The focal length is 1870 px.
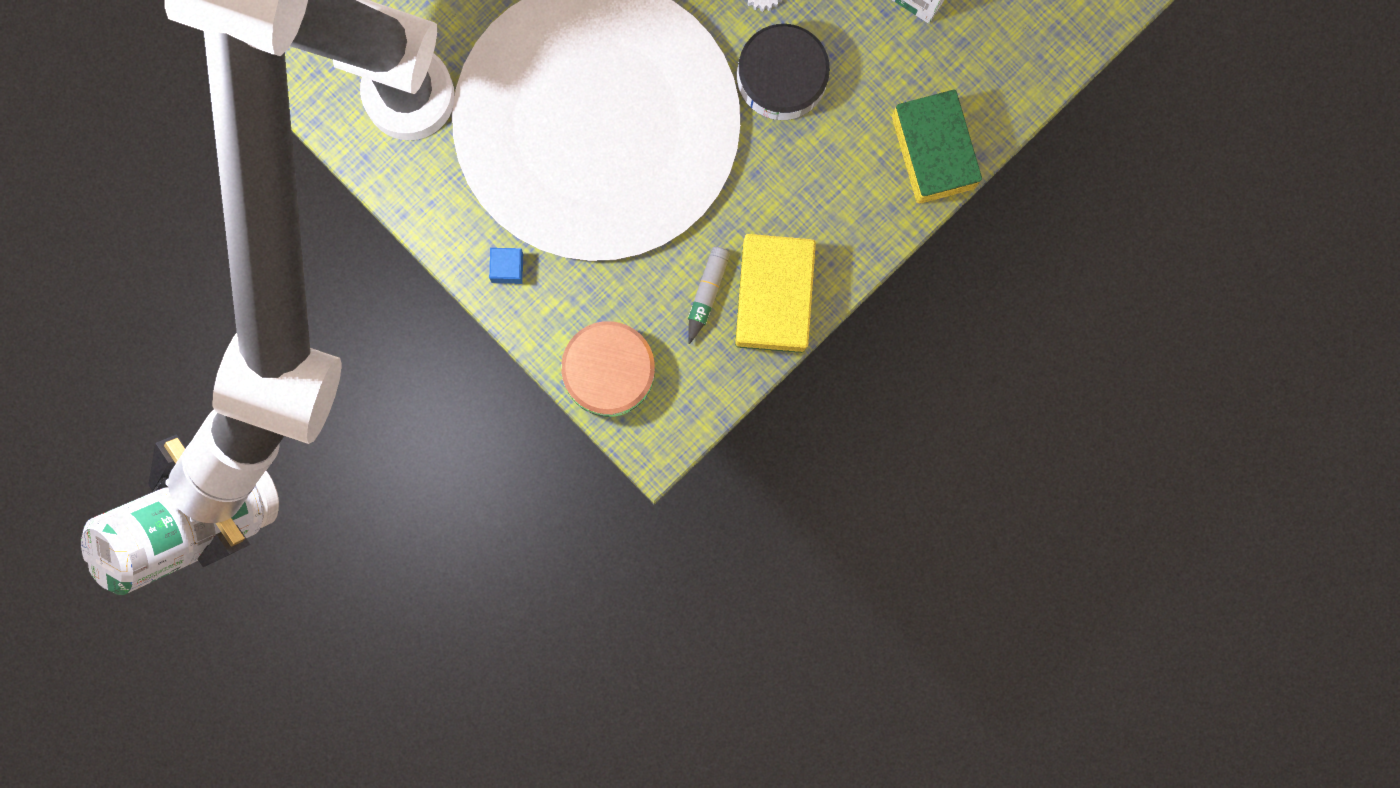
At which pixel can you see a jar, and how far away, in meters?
(161, 537), 1.409 meters

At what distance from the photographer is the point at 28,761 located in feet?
7.497

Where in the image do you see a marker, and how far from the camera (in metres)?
(707, 291), 1.723 metres

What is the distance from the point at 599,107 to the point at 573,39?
69mm

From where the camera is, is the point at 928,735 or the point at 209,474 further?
the point at 928,735

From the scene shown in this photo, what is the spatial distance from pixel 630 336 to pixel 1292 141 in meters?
1.128

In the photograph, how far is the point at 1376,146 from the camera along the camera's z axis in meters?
2.417

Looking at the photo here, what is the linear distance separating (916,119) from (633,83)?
267 mm

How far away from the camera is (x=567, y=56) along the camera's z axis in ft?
5.769

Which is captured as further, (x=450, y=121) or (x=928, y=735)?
(x=928, y=735)

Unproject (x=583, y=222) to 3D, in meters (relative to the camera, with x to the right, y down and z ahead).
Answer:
(-0.108, -0.159, 1.735)

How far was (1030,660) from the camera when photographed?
2.332 meters

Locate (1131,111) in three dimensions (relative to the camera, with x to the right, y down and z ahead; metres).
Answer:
(0.557, -0.364, 2.413)

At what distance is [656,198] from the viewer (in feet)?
5.712

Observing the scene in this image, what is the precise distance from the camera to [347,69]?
1.582 metres

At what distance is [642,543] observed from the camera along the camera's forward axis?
2335 millimetres

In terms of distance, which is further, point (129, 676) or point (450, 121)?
point (129, 676)

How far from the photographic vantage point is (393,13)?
5.154ft

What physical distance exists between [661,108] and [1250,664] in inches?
43.72
